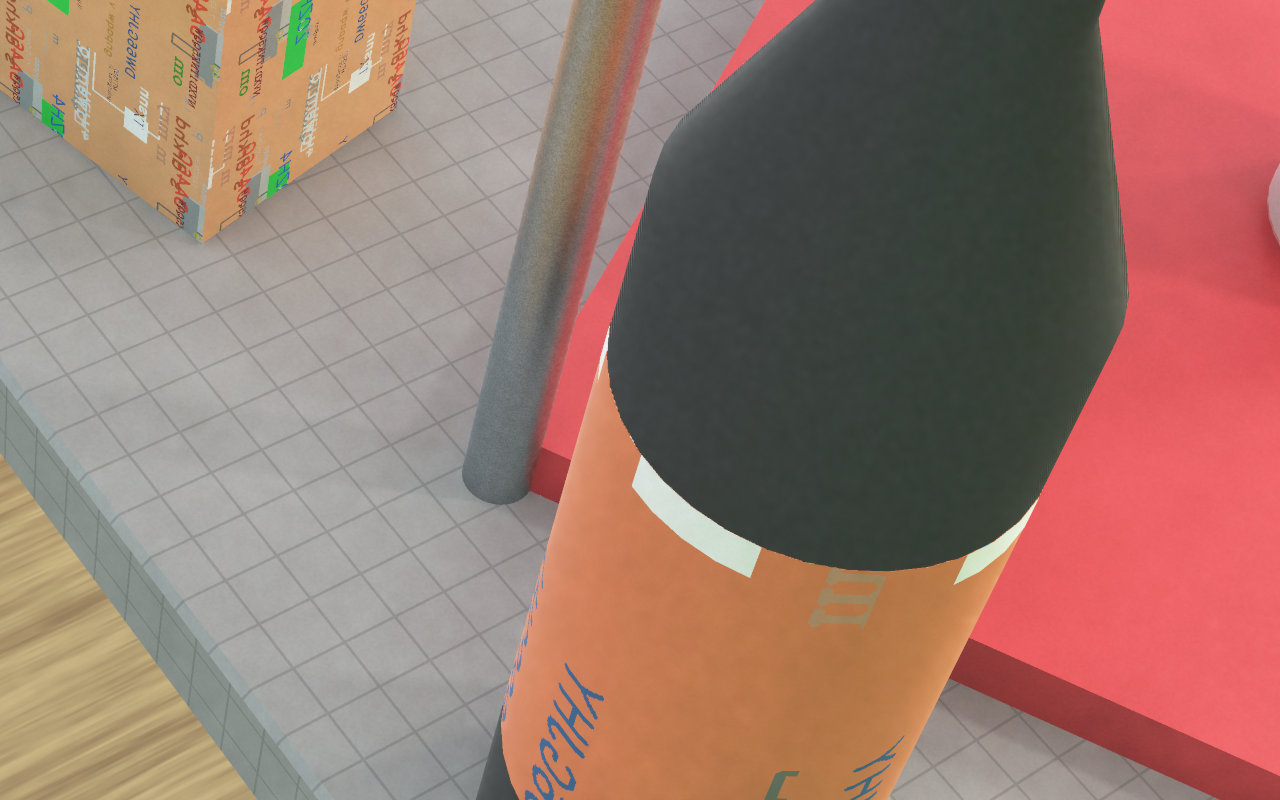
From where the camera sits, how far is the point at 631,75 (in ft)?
1.675

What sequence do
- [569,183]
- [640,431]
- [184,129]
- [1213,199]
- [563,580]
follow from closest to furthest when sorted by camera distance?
[640,431] → [563,580] → [569,183] → [184,129] → [1213,199]

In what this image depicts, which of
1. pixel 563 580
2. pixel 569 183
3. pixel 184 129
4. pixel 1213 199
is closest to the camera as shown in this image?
pixel 563 580

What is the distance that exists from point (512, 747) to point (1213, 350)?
0.767 ft

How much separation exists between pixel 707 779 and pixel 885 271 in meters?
0.121

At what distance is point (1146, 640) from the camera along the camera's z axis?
1.964ft

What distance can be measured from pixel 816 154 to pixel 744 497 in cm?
5.9

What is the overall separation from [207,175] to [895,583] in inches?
9.95

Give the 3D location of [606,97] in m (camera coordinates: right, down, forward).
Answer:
(-0.006, -0.057, 0.512)

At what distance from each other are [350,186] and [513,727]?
195mm

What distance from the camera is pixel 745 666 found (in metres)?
0.444

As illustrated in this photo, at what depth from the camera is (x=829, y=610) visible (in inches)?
16.92

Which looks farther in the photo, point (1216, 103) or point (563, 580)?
point (1216, 103)

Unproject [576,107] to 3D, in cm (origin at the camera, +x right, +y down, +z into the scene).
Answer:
(-1.2, -5.5, 51.6)

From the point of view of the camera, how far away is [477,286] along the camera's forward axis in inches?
25.53

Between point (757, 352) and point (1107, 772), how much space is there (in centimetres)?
23.3

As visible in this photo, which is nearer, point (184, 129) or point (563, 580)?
point (563, 580)

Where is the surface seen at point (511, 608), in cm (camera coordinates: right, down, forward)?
(-2.8, 4.5, 59.0)

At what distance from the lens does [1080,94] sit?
14.96 inches

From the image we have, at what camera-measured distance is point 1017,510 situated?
42.9 cm

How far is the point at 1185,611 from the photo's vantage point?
606mm

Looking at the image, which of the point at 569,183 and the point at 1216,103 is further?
the point at 1216,103

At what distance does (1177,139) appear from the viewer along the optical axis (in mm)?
707
